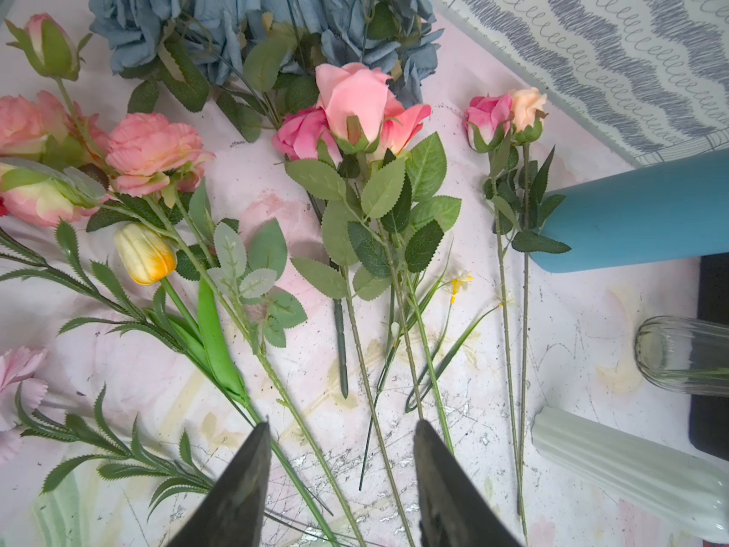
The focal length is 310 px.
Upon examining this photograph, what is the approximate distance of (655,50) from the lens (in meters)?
0.40

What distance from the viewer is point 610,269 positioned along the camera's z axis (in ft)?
1.60

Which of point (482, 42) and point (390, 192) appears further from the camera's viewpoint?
point (482, 42)

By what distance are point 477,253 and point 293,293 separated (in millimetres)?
226

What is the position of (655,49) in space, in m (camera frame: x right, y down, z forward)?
(0.352, -0.255, 0.393)

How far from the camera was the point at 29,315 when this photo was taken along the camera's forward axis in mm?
201

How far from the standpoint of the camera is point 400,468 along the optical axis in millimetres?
322

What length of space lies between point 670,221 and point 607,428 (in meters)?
0.21

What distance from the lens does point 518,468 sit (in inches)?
15.19

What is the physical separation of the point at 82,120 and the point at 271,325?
19.1 centimetres

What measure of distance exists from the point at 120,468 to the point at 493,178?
0.43 m

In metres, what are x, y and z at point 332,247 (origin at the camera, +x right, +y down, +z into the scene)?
(-0.030, -0.022, 0.273)

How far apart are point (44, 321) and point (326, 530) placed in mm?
282

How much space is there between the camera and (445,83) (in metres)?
0.37

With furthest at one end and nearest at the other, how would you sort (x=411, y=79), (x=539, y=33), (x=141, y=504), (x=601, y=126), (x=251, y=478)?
(x=601, y=126)
(x=539, y=33)
(x=411, y=79)
(x=141, y=504)
(x=251, y=478)

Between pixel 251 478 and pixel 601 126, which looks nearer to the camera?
pixel 251 478

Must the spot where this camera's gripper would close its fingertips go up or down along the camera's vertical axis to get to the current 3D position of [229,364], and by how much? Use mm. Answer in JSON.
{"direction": "down", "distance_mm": 21}

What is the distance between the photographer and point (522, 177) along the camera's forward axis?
391 millimetres

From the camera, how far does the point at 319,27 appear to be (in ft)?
0.82

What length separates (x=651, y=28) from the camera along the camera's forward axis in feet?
1.23

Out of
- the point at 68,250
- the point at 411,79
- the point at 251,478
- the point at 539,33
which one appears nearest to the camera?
the point at 251,478

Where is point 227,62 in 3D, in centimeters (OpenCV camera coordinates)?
(-11.1, -15.9, 23.5)

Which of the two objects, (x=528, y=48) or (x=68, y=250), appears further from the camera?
(x=528, y=48)

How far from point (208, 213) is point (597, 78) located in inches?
21.07

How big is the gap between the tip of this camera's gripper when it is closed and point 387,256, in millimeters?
187

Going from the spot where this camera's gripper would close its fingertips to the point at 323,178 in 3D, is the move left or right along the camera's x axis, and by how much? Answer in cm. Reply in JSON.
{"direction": "left", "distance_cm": 2.8}

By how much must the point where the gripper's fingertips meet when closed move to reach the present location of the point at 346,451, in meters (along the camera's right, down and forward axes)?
(-0.012, 0.111, 0.202)
